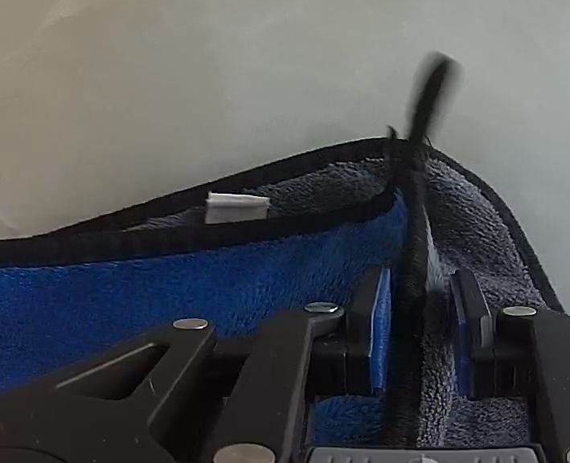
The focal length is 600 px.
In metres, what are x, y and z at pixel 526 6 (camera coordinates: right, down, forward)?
(0.105, -0.099, 0.238)

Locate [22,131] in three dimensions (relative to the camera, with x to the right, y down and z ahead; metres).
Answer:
(-0.102, -0.034, 0.215)

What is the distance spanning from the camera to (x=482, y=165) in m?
0.214

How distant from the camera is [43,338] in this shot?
17.0 cm

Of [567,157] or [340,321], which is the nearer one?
[340,321]

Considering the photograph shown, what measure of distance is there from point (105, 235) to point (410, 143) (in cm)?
10.6

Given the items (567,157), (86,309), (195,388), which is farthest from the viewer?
(567,157)

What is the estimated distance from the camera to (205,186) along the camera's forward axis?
205 millimetres

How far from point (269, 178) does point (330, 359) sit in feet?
0.370

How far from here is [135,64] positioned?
0.224 m

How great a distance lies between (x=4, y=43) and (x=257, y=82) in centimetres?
11.2

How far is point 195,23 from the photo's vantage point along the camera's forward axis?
230 mm

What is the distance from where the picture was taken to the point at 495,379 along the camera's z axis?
9.7 cm

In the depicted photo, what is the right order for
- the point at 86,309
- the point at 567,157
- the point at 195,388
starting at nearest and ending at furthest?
the point at 195,388
the point at 86,309
the point at 567,157

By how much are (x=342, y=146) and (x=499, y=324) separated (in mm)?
117

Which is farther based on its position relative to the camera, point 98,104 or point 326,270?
point 98,104

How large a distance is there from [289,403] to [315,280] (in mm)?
98

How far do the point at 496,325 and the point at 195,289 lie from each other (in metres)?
0.097

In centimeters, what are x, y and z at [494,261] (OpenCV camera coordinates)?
(6.3, 1.0, 17.6)

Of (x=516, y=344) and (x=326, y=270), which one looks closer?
(x=516, y=344)

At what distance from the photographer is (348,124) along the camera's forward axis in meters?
0.218

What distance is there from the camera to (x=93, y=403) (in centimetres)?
7.8

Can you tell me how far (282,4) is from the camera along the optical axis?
0.235 metres
